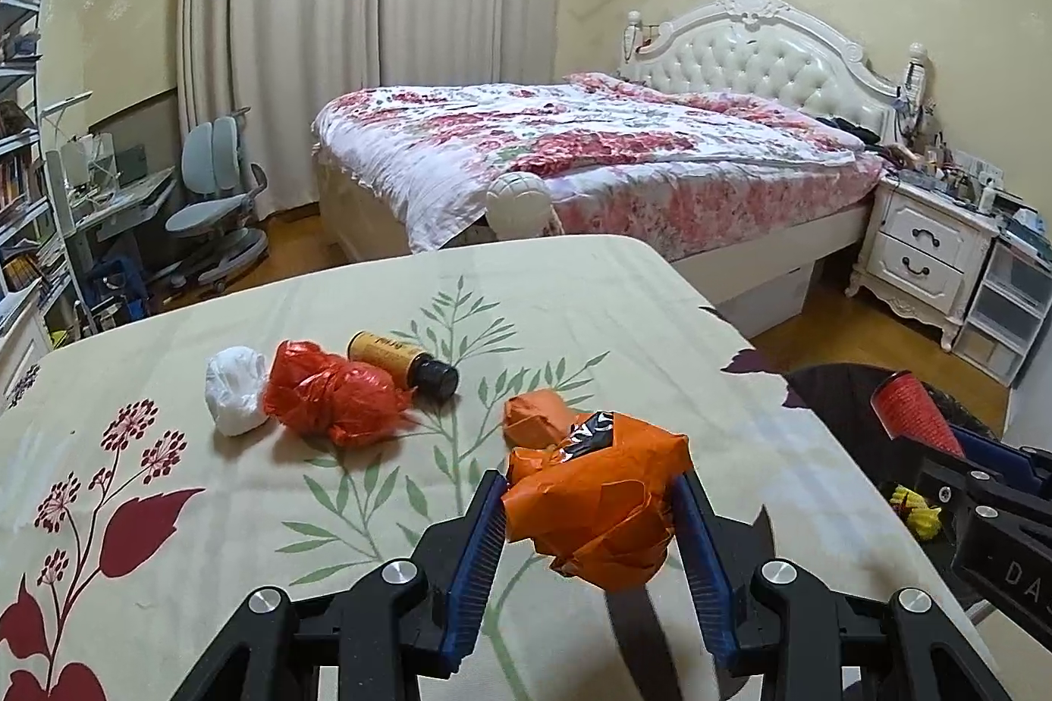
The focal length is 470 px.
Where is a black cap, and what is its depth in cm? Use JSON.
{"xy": [437, 379], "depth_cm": 23.4}
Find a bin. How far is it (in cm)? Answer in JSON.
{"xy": [840, 402], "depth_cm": 40.8}
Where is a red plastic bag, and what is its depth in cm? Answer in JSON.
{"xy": [329, 399], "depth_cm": 20.2}
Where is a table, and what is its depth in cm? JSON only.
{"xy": [287, 304], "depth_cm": 32.0}
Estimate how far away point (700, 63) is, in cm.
219.8
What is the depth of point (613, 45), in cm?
265.9
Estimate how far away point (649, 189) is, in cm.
77.7
